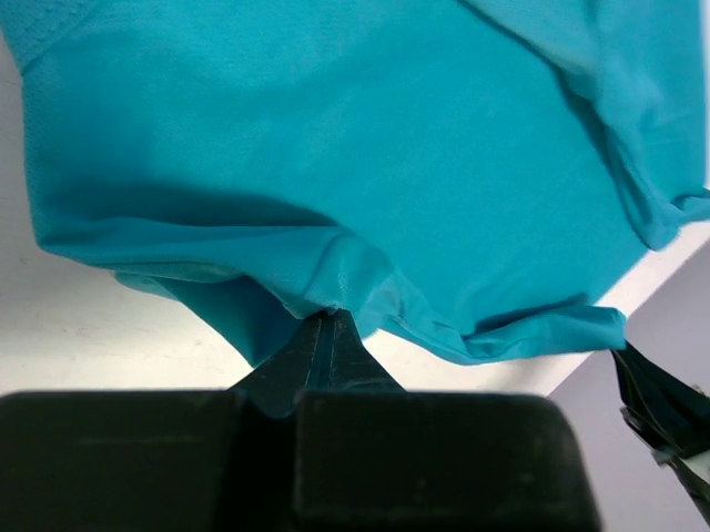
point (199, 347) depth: 8.8 inches
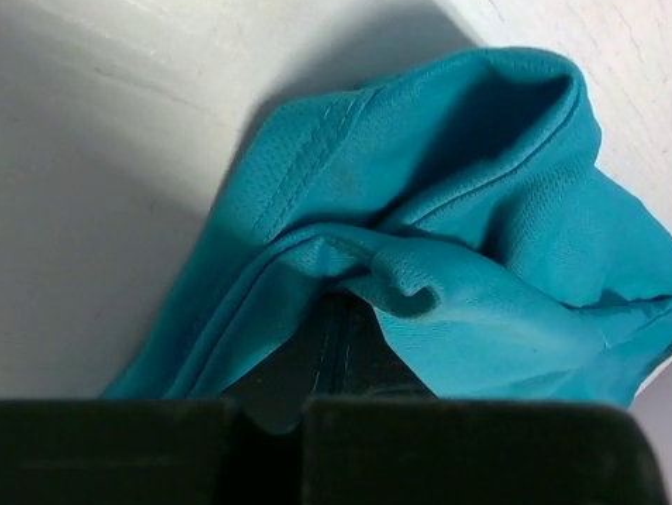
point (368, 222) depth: 5.0 inches
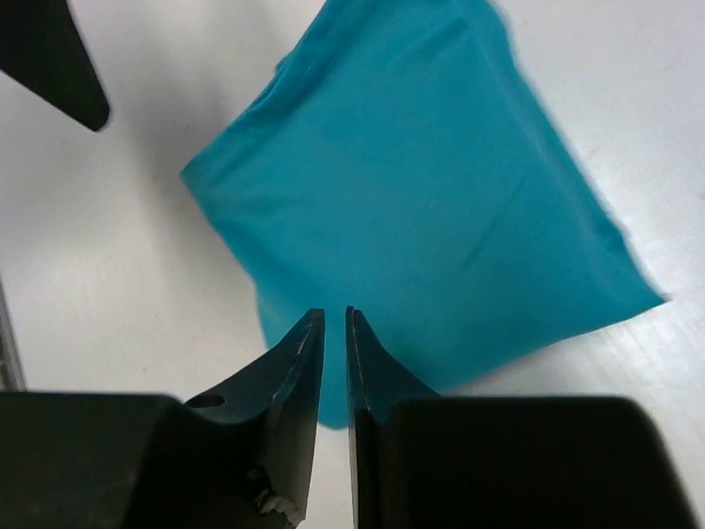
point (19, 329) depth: 15.5 inches
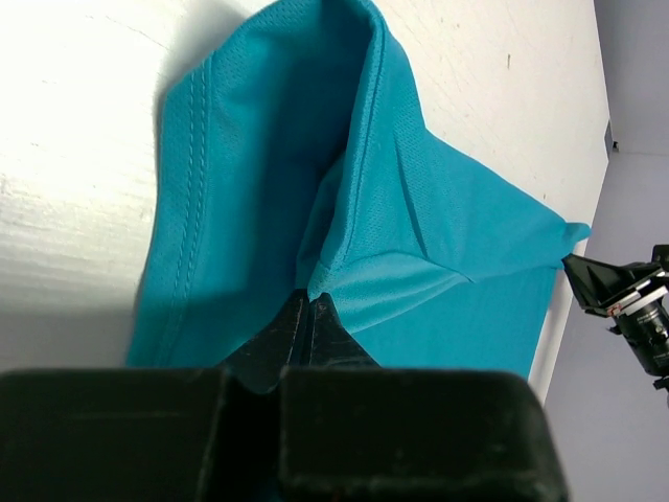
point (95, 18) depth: 4.1 inches
